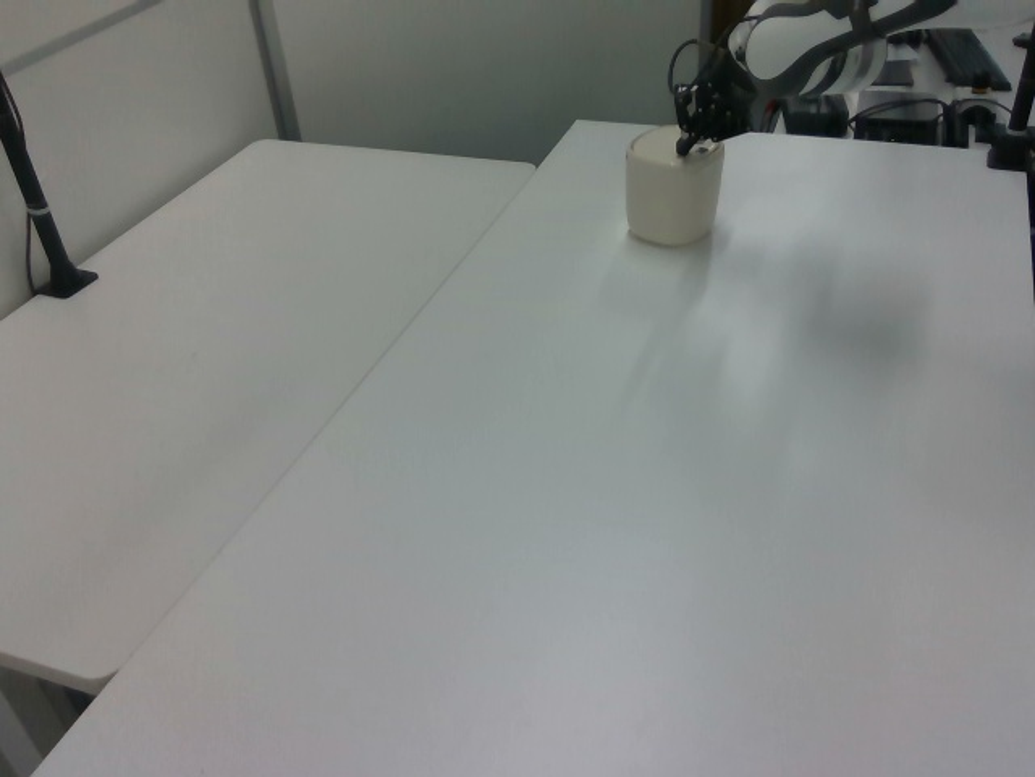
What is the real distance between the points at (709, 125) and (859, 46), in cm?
34.1
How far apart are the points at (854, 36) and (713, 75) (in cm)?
28.6
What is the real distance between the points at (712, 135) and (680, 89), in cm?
8.9
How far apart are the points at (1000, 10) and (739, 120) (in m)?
0.437
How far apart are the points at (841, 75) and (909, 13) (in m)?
0.142
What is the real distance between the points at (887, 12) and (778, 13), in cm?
13.3
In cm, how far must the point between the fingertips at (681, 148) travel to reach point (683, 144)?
2.0
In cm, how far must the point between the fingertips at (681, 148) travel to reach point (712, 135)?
5.4
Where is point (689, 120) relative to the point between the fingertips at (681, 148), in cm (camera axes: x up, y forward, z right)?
2.6, -5.0, 0.3
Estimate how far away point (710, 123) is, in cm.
136.9
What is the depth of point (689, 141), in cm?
140.4
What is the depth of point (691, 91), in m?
1.335
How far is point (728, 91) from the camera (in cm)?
129.4
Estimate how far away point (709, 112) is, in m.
1.347
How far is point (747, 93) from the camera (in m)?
1.291
